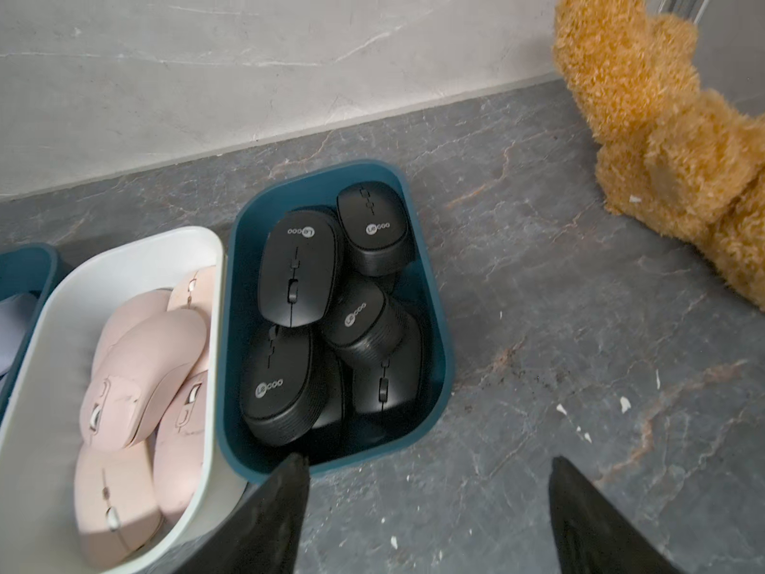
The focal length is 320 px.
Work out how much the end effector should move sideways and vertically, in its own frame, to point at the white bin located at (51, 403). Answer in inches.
left 12.2 inches, down 4.2 inches

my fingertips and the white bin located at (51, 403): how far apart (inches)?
around 13.9 inches

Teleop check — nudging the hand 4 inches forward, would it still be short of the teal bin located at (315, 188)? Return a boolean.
true

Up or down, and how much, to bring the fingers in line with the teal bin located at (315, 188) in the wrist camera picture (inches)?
up 1.1 inches

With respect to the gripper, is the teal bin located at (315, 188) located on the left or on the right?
left

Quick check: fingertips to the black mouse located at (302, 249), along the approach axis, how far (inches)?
around 6.8 inches

